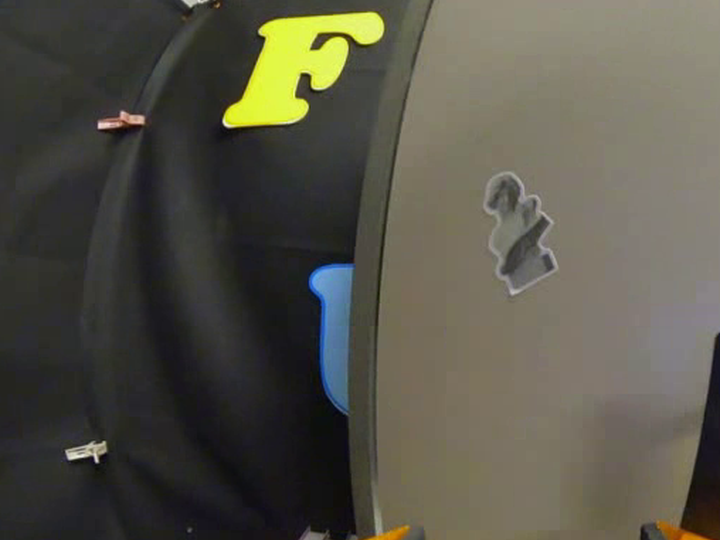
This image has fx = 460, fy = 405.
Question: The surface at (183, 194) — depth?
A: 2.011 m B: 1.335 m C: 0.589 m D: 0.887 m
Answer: D

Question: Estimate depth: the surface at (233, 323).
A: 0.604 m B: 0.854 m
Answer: B

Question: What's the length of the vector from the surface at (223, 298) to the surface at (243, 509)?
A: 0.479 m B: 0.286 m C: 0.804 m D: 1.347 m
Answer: A

